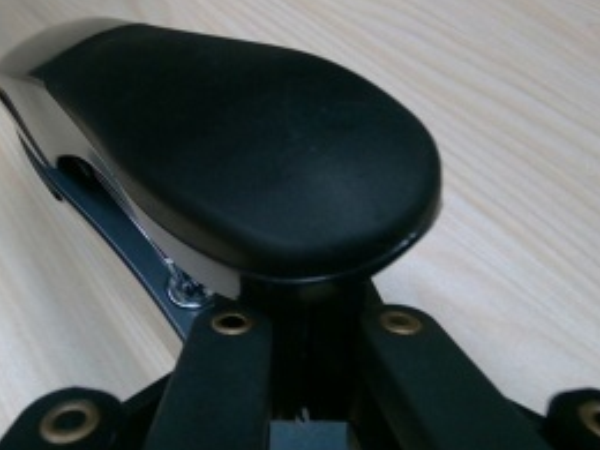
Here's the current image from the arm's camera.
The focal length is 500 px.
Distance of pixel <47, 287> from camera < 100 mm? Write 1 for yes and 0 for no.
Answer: 0
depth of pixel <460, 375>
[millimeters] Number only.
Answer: 66
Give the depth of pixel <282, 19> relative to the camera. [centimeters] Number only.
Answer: 29.5
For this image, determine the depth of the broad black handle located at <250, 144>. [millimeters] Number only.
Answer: 87
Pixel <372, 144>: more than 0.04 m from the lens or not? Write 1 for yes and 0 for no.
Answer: 1
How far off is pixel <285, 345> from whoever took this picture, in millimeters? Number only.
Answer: 82
